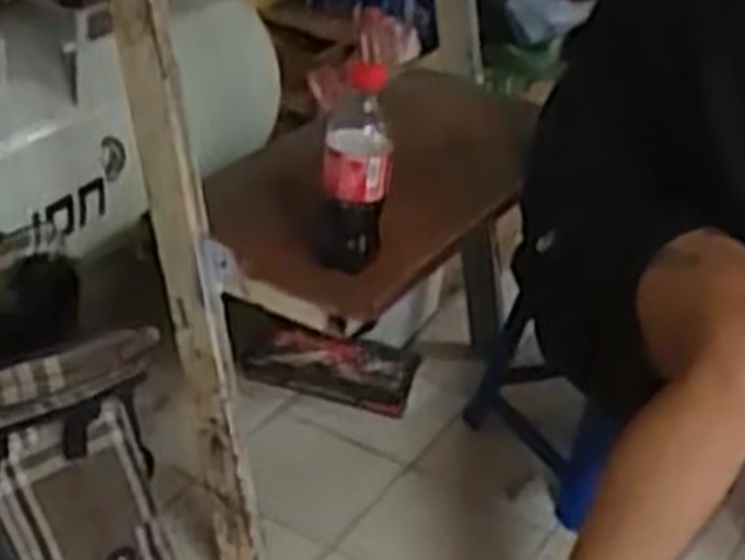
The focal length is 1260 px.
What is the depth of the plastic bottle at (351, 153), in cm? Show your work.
Edge pixels: (364, 60), (346, 272)
Physical size ≈ 19.5 cm
Apparent size = sqrt((364 - 346)^2 + (272 - 60)^2) = 213 px
Depth = focal length * physical size / apparent size = 1260 * 19.5 / 213 = 115.4 cm
